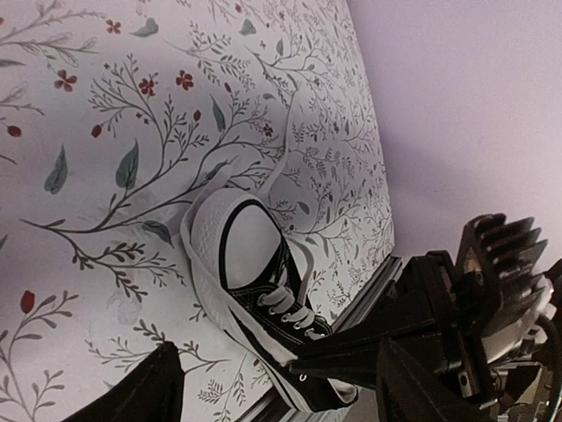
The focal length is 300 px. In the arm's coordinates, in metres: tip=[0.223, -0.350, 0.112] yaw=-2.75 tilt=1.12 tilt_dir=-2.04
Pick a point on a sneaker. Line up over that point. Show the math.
Sneaker: at (247, 279)
Going straight down, the gripper lands at: (126, 315)
Error right in the picture ≈ 0.063 m
Error up in the picture ≈ 0.023 m
Picture right, in the arm's axes = (cos(yaw), sin(yaw)) = (cos(-2.75), sin(-2.75)) = (-0.924, -0.382)
Picture up, in the arm's axes = (-sin(yaw), cos(yaw)) = (0.382, -0.924)
Move = error right * picture right + error up * picture up = 0.063 * (-0.924, -0.382) + 0.023 * (0.382, -0.924) = (-0.049, -0.045) m
New position = tip + move = (0.223, -0.350) + (-0.049, -0.045) = (0.174, -0.395) m
Length of the move = sqrt((-0.049)^2 + (-0.045)^2) = 0.067 m
Lined up already (within 0.02 m)? 0.067 >= 0.02, so no
